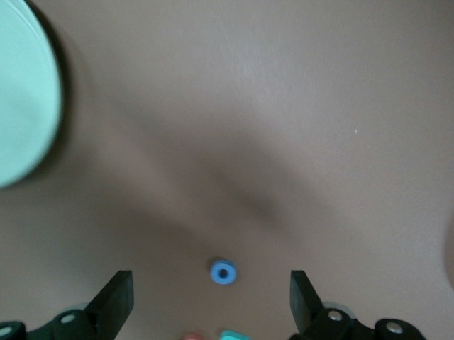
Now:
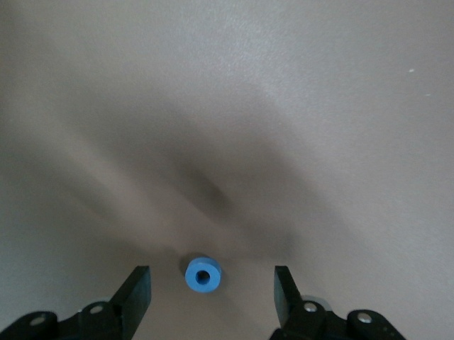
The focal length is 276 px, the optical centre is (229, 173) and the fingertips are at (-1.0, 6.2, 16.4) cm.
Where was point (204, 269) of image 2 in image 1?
[224, 268]
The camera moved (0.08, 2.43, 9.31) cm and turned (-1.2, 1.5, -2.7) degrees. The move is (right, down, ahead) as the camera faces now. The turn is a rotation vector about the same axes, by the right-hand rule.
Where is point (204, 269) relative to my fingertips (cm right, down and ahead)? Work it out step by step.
In image 1: (224, 268)
Lens distortion: small
Without the rotation = (224, 268) rotated by (1.2, -1.5, 2.7) degrees = (213, 261)
Shift in x = 213 - 204 = 9 px, too small to triangulate
Depth by eye ≈ 19.6 cm
Right of the camera = (x - centre x) × depth / focal length = (204 - 229) × 19.6 / 276 = -1.8 cm
Down from the camera = (y - centre y) × depth / focal length = (269 - 173) × 19.6 / 276 = 6.8 cm
Offset = (right, down, depth) - fingertips = (-1.8, 6.8, 19.6) - (-1.0, 6.2, 16.4) = (-0.8, 0.6, 3.2) cm
Between the fingers? no
